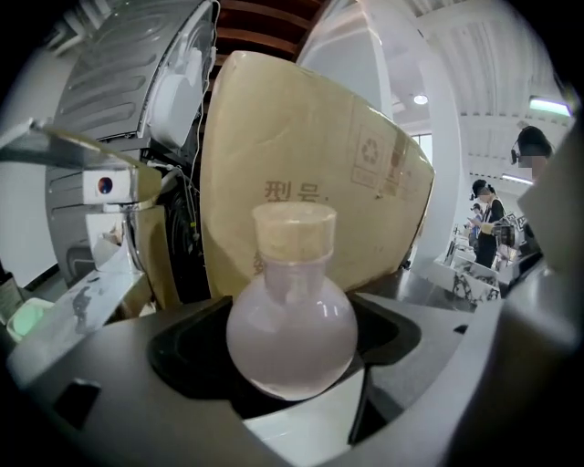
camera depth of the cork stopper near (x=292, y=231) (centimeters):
5.7
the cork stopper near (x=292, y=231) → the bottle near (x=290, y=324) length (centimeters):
4.8
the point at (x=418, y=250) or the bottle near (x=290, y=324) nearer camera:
bottle near (x=290, y=324)
